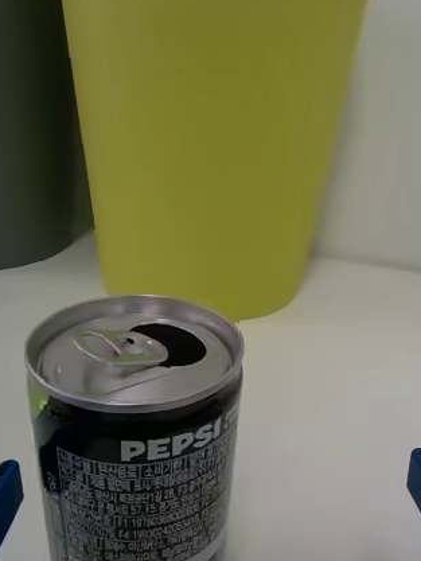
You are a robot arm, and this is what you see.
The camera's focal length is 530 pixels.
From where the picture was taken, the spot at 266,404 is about 277 mm away.
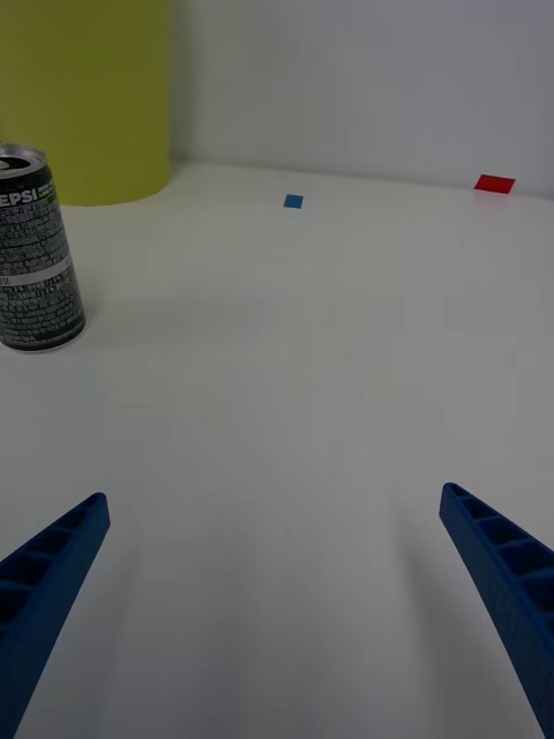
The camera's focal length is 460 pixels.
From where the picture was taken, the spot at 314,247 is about 406 mm away.
